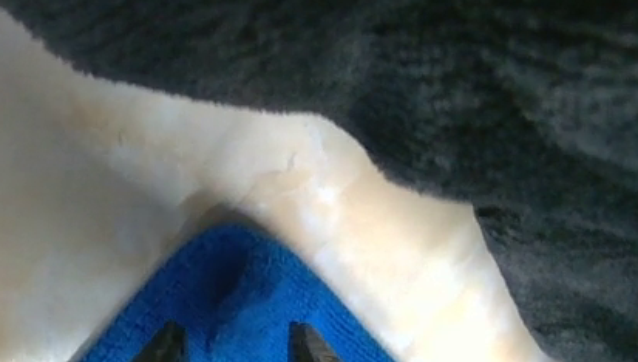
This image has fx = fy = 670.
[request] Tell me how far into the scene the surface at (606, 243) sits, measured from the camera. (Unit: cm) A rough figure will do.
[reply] 10
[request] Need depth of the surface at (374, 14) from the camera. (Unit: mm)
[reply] 58
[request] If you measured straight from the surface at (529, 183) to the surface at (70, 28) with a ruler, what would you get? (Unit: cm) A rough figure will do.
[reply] 5
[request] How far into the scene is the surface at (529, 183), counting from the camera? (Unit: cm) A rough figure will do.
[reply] 8
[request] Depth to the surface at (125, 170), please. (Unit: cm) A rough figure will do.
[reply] 14
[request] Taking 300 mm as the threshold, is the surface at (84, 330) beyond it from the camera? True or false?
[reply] False.
